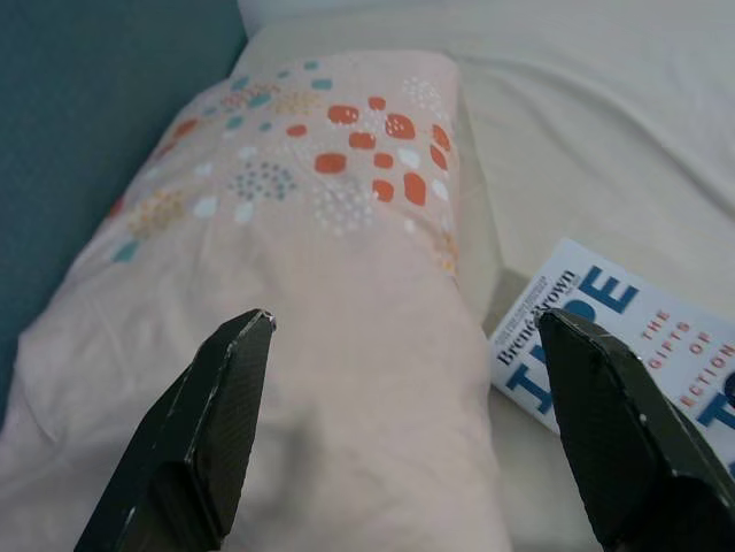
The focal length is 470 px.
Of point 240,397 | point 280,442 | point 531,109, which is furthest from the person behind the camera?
point 531,109

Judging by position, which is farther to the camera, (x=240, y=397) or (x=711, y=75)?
(x=711, y=75)

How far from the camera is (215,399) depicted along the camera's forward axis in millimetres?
76

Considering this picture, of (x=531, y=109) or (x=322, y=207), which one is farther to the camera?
(x=531, y=109)

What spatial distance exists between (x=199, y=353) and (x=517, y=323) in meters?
0.373

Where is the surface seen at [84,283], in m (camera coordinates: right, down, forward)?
(-0.225, 0.005, 0.362)

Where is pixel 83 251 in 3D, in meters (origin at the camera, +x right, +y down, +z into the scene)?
(-0.246, -0.022, 0.395)

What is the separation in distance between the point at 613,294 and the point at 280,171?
30.8 centimetres

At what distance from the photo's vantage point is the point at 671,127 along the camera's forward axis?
1.915 feet

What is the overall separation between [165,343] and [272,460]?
0.373 ft

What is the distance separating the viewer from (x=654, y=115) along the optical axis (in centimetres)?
60.1

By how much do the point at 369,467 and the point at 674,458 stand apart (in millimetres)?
240

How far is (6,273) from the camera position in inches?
13.46

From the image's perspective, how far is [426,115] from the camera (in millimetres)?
514

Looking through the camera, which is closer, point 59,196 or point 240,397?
point 240,397

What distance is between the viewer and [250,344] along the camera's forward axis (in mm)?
97

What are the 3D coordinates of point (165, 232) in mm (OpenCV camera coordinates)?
(-169, -37, 381)

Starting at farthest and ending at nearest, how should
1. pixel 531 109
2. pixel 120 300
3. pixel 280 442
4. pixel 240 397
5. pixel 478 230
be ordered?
1. pixel 531 109
2. pixel 478 230
3. pixel 120 300
4. pixel 280 442
5. pixel 240 397

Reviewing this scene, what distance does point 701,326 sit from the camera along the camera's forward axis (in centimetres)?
36.0

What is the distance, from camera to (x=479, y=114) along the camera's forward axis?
2.106 ft

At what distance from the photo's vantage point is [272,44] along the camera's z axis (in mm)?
821

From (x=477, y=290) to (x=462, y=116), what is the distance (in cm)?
29.5
